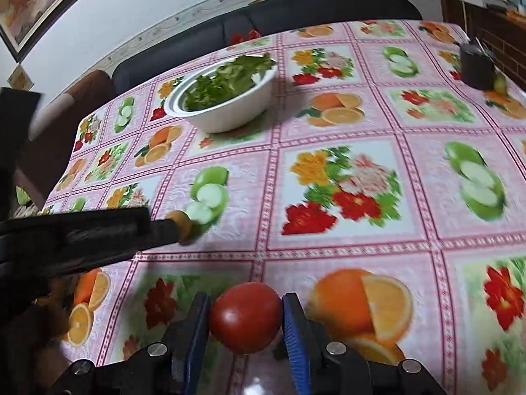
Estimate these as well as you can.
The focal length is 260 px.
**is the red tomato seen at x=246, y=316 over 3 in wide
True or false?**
False.

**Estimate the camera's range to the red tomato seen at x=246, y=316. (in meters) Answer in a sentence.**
From where the picture was taken, the red tomato seen at x=246, y=316 is about 0.106 m away.

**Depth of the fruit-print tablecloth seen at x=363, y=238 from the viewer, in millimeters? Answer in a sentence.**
Seen from the camera, the fruit-print tablecloth seen at x=363, y=238 lies at a depth of 161 mm.

